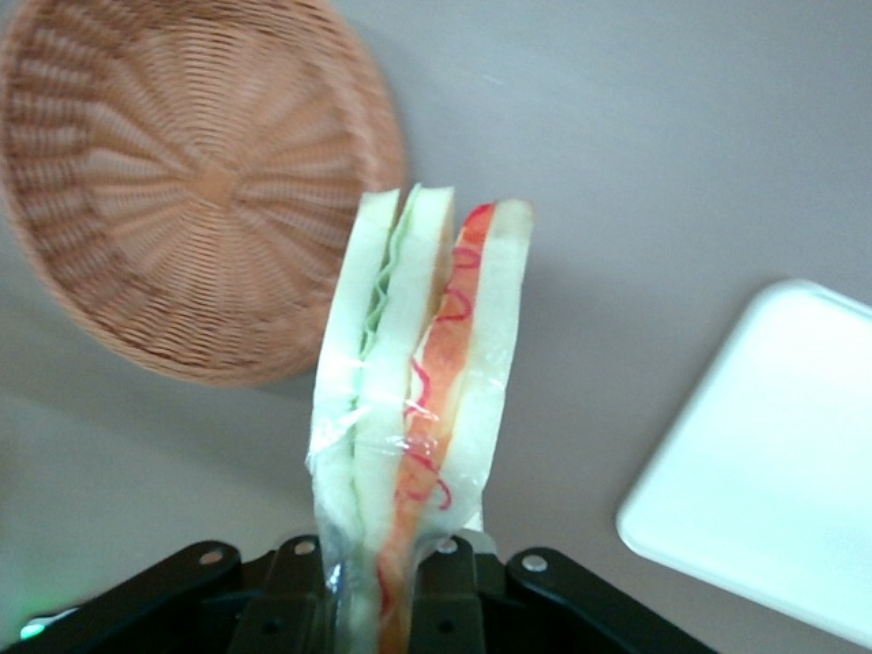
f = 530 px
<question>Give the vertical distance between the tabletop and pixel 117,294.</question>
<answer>Its height is 2.8 centimetres.</answer>
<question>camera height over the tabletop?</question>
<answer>The camera is at 40.2 centimetres.</answer>
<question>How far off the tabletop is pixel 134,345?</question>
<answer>It's 4.9 centimetres up.</answer>
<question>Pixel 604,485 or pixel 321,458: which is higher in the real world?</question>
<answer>It's pixel 321,458.</answer>
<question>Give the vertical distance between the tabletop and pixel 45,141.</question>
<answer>It's 2.7 centimetres up.</answer>
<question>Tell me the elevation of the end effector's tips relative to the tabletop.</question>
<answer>I'd estimate 26.7 centimetres.</answer>
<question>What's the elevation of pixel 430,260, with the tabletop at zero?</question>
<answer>It's 27.4 centimetres up.</answer>
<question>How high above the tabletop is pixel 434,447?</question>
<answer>Its height is 30.1 centimetres.</answer>
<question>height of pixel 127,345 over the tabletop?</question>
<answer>Its height is 5.1 centimetres.</answer>
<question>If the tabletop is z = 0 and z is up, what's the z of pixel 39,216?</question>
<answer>It's 3.8 centimetres up.</answer>
